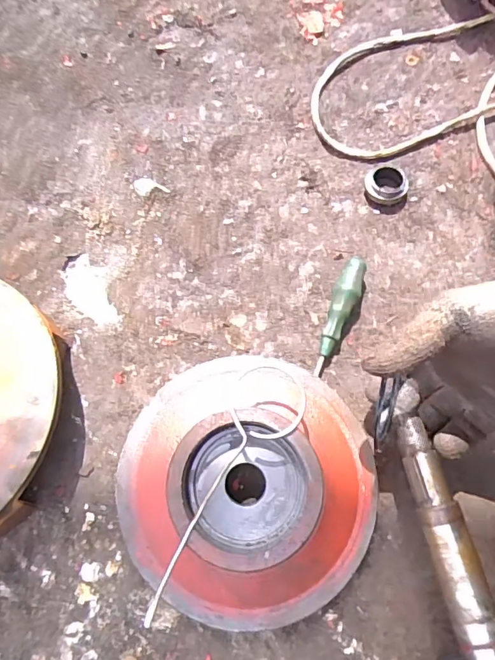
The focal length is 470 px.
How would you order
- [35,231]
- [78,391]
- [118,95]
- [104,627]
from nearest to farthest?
[104,627]
[78,391]
[35,231]
[118,95]

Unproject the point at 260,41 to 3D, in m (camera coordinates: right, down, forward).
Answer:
(0.015, -0.337, 0.555)

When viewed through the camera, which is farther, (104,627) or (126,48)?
(126,48)

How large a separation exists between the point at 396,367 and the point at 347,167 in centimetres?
27.7

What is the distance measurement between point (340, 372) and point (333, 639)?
0.211 meters

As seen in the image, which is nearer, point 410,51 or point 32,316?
point 32,316

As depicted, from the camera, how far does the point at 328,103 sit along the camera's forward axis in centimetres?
53.1

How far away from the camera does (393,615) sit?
1.203ft

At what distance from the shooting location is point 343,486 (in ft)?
1.234

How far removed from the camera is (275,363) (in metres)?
0.404

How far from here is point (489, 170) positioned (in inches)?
19.58

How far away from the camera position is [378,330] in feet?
1.468

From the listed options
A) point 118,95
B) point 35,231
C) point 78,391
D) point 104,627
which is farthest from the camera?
point 118,95

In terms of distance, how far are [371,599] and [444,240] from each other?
1.087ft

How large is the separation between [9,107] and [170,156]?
7.67 inches

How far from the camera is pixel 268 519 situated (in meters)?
0.355

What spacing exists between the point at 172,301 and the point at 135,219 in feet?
0.336

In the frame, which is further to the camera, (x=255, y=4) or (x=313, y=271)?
(x=255, y=4)

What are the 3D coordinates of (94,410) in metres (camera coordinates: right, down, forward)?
(-0.135, 0.071, 0.418)

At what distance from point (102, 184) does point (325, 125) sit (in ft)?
0.816

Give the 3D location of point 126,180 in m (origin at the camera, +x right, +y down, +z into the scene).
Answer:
(-0.127, -0.157, 0.500)

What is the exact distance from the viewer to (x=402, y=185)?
18.56 inches

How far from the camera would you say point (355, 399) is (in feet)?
1.382
